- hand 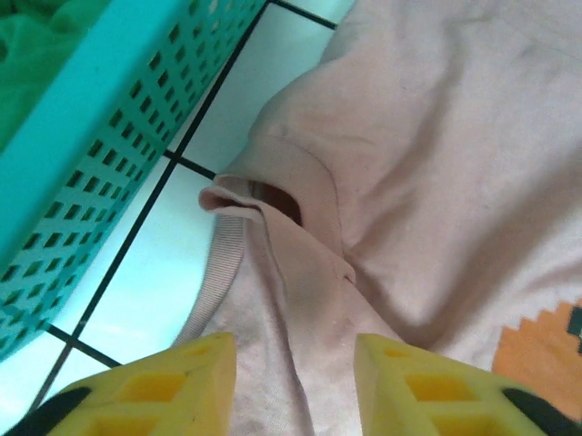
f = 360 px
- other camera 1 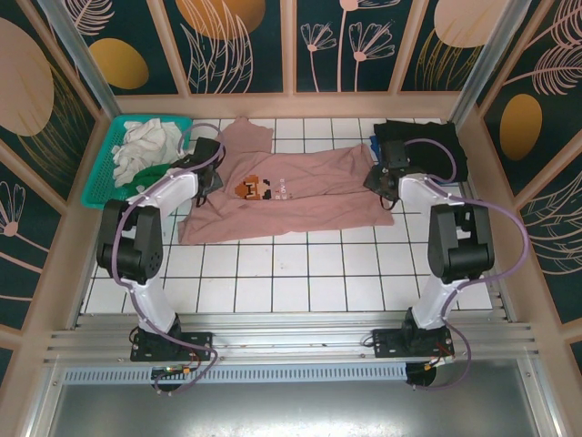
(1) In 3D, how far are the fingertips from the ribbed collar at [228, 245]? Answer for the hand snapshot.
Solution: ~8.7 cm.
